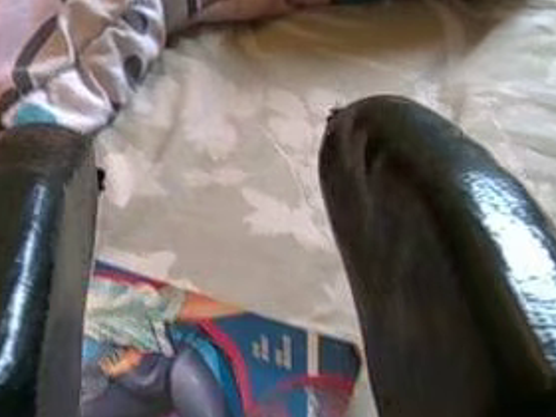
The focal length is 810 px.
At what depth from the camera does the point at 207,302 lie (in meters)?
0.371

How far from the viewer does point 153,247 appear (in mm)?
410

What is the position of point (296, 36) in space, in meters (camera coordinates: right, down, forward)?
(0.012, -0.122, 0.581)

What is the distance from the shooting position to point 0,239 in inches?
2.59

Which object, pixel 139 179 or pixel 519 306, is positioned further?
pixel 139 179

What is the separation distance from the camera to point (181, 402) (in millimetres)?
331

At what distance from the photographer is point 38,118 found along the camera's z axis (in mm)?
442

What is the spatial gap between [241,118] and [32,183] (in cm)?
43.2

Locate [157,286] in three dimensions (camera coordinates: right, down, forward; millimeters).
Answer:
(-58, 38, 377)

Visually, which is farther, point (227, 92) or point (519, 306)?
point (227, 92)

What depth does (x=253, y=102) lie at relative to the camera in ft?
1.694

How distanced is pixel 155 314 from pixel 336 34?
0.985 feet

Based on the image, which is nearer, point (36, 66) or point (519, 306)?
point (519, 306)

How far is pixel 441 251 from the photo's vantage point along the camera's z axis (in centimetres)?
6.8

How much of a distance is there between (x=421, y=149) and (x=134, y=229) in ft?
1.158

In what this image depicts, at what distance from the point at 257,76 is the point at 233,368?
24.9cm

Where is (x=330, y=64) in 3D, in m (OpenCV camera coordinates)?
(0.034, -0.098, 0.557)

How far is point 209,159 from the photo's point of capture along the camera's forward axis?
1.535 ft

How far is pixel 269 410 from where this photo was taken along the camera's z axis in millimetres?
331

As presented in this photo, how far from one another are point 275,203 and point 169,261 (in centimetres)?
7.4
